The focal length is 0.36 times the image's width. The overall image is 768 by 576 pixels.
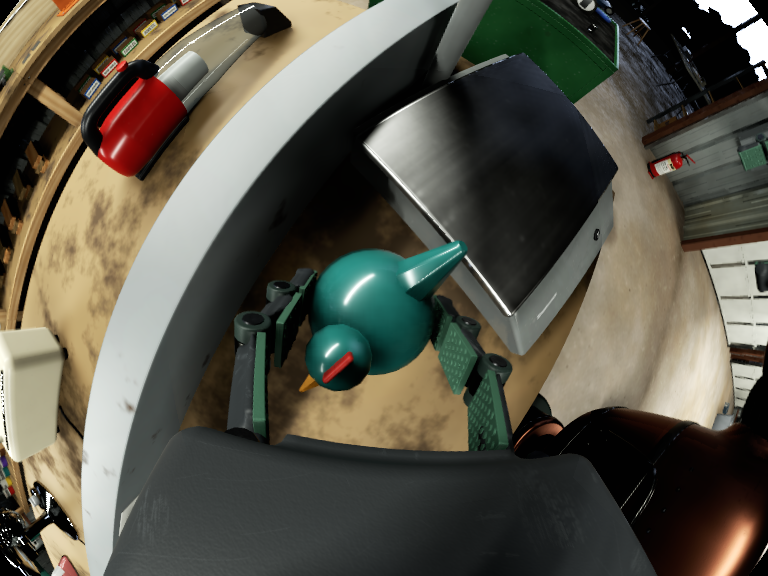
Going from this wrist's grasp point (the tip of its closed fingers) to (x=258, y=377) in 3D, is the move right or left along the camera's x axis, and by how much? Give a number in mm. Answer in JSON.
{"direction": "left", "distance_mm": 32}

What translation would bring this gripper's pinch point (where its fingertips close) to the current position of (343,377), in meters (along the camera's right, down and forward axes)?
(-0.010, 0.023, -0.057)

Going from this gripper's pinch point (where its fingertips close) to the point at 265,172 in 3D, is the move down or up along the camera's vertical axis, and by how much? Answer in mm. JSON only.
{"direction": "up", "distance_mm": 99}

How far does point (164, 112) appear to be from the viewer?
23.4cm

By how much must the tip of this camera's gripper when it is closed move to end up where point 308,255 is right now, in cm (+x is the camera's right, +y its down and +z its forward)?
(-8.4, -5.3, 15.7)

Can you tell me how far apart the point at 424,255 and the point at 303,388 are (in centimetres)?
8.8

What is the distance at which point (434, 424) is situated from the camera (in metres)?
0.344

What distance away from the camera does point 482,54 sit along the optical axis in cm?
56.7

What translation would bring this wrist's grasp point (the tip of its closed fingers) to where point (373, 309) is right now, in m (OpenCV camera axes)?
(0.001, -0.003, -0.031)

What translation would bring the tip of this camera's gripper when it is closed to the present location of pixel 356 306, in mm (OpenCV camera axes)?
(-7, -5, -31)

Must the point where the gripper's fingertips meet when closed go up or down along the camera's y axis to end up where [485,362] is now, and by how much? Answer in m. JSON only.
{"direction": "down", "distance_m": 0.019}

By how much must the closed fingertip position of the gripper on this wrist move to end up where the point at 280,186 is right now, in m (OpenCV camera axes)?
(-0.083, -0.102, 0.051)

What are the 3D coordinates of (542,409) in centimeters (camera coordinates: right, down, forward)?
(47.1, 36.1, 68.6)

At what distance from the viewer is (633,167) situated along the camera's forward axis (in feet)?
5.170

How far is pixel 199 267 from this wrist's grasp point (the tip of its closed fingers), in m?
0.129

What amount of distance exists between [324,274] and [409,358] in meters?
0.067

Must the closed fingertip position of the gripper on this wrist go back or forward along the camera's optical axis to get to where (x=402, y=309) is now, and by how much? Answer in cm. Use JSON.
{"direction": "back", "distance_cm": 2.8}

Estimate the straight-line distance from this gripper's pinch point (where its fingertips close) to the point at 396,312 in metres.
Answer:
0.031

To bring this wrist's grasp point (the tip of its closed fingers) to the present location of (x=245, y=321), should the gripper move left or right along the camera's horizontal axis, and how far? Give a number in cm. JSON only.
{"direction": "left", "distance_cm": 4.7}

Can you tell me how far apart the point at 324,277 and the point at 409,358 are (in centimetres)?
6.6
